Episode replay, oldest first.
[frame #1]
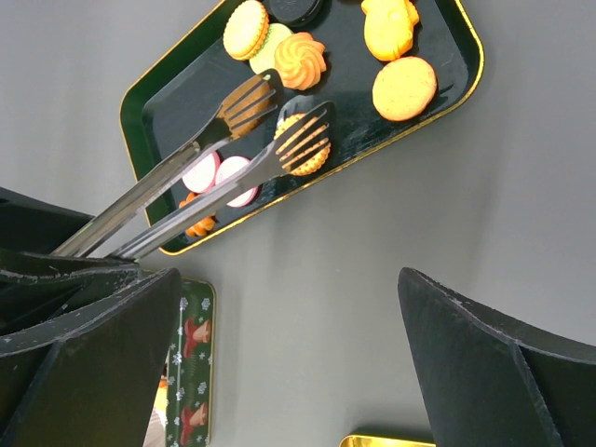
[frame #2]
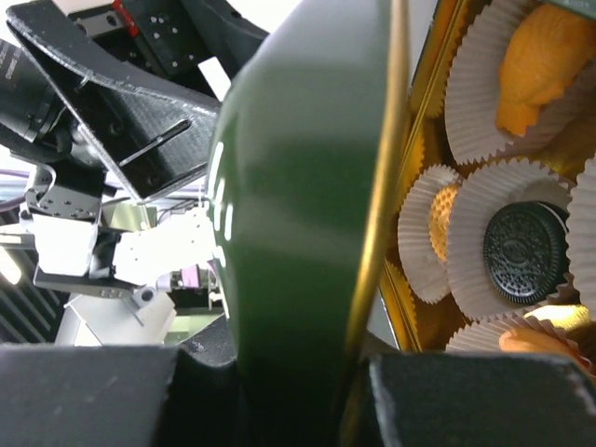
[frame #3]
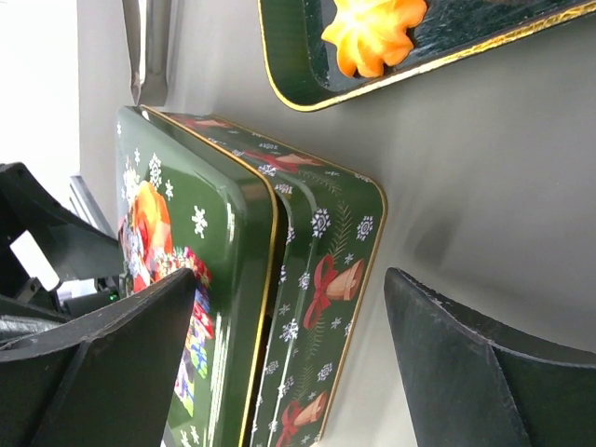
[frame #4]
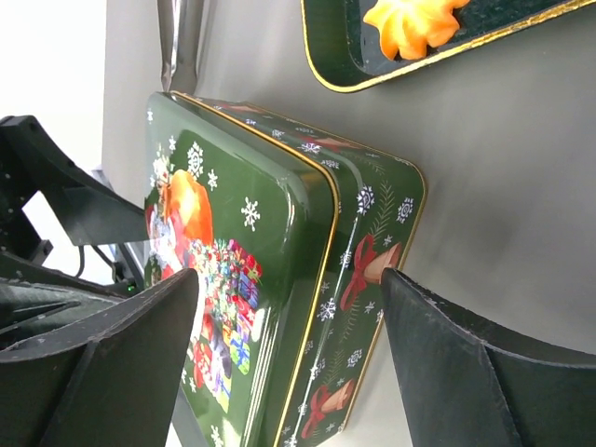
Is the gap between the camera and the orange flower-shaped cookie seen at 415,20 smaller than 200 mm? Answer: Yes.
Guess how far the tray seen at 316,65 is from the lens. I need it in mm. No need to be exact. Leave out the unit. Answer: 168
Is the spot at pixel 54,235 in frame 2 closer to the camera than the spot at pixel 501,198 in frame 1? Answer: No.
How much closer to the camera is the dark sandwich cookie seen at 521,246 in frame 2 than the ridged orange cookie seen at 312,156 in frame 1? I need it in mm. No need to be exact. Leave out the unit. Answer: 110
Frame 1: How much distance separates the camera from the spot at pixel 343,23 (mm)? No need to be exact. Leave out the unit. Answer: 279
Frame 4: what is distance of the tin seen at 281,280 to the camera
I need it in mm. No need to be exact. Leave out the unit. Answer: 129
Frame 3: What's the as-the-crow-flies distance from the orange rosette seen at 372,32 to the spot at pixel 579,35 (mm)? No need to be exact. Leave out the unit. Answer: 65
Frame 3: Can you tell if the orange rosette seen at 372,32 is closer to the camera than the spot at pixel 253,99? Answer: Yes.
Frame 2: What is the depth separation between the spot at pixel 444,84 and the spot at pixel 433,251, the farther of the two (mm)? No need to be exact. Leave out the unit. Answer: 44
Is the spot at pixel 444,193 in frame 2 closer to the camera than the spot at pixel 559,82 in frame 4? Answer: No.
